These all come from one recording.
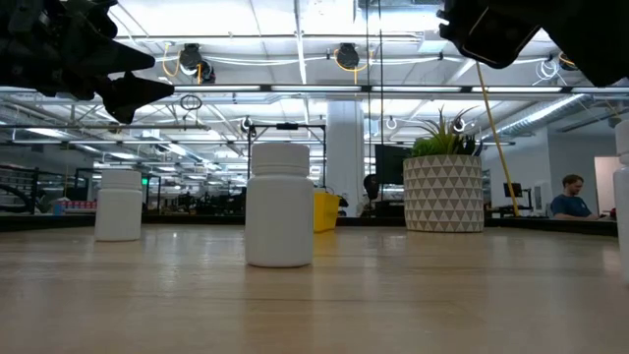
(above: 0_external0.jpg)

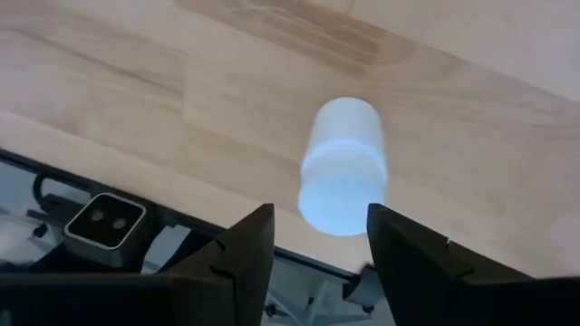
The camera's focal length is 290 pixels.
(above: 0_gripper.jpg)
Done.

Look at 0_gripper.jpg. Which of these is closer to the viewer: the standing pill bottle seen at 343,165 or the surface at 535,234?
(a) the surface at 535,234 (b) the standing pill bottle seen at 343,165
b
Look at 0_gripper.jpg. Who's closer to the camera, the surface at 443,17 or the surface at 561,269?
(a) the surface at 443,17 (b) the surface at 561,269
a
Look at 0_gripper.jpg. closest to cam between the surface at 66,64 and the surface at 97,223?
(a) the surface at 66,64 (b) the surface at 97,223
a
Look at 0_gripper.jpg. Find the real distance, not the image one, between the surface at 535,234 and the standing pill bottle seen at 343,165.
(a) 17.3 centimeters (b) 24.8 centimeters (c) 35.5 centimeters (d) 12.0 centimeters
a
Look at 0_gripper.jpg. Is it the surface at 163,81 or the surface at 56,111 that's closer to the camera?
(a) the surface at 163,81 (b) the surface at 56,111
a
